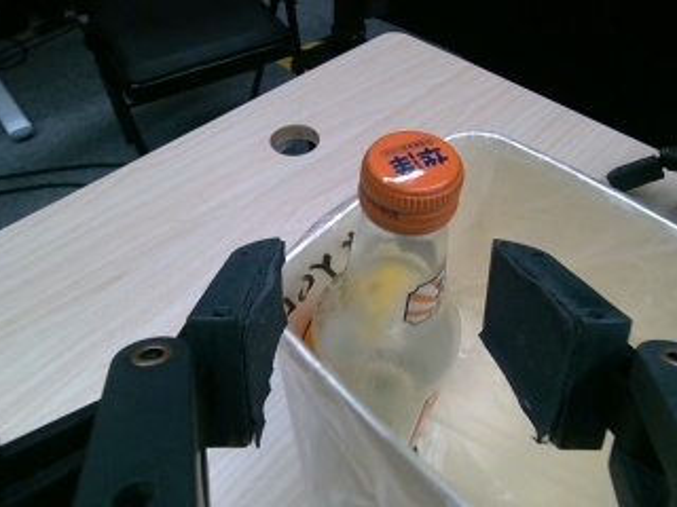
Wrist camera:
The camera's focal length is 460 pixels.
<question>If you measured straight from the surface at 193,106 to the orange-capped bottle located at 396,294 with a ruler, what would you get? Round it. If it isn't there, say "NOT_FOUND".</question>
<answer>approximately 158 cm</answer>
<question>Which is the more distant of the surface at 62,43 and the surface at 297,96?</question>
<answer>the surface at 62,43</answer>
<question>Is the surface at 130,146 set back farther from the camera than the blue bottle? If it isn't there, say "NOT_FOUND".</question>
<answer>NOT_FOUND</answer>
